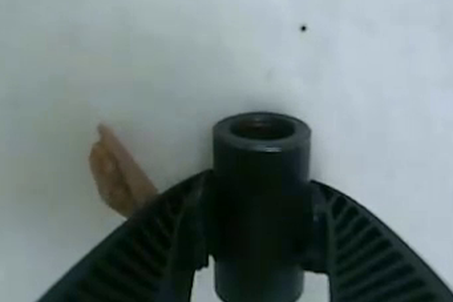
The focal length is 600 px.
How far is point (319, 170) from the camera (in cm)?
11.9
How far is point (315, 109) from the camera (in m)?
0.113
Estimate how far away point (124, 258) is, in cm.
10.0
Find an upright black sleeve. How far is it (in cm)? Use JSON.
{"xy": [261, 189], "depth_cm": 10.6}
